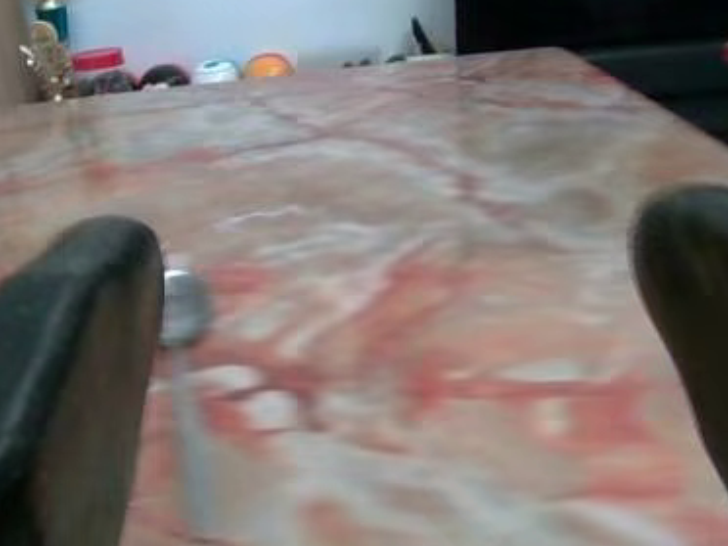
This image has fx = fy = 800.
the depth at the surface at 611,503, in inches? approximately 10.9 in
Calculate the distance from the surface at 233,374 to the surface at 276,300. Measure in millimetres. approximately 73 mm
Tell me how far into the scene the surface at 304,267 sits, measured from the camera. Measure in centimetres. approximately 46.3 cm
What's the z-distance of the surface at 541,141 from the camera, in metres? approximately 0.647 m
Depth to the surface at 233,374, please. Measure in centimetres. approximately 36.3 cm
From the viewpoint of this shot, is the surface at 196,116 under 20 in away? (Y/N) N
